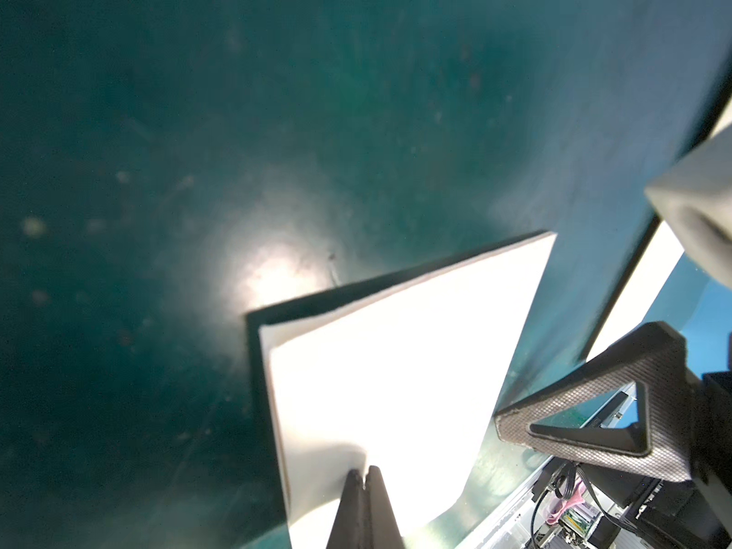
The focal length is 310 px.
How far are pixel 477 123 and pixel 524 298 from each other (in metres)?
0.06

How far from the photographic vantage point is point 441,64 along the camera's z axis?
49 mm

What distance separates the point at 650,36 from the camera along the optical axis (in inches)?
2.95

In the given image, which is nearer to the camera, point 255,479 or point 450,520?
point 255,479

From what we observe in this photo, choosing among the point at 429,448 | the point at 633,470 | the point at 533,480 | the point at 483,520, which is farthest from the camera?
the point at 533,480

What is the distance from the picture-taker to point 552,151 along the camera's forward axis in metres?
0.07

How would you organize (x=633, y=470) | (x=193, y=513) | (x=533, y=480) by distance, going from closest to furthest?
(x=193, y=513)
(x=633, y=470)
(x=533, y=480)

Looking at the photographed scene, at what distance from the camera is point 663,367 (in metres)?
0.12

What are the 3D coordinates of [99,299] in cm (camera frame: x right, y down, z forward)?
(-3.3, 0.3, 3.7)

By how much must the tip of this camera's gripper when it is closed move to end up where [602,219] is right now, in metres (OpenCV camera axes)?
(0.083, -0.074, 0.016)

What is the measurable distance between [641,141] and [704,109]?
0.04 metres

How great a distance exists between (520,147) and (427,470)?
0.365 ft

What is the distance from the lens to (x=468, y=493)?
188mm

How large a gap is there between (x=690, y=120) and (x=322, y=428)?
0.504ft

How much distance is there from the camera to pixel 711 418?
0.407ft

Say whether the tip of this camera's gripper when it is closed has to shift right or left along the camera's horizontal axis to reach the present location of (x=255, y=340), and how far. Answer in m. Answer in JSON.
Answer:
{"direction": "left", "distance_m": 0.018}

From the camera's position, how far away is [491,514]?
26.7 centimetres

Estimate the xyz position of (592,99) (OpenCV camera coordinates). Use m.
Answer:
(0.052, -0.037, 0.073)

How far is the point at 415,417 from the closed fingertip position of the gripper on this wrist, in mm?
21

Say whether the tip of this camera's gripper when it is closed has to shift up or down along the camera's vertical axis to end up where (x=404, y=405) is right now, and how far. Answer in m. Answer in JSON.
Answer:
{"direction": "up", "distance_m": 0.021}

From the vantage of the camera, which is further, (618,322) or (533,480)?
(533,480)

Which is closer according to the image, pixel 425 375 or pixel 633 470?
pixel 425 375

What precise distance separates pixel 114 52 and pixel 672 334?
0.603 feet

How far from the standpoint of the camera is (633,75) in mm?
78

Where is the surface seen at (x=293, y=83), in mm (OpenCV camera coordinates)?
(-9, -21, 39)

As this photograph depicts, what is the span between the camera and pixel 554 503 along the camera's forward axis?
0.36 metres

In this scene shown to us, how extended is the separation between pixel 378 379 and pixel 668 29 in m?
0.10
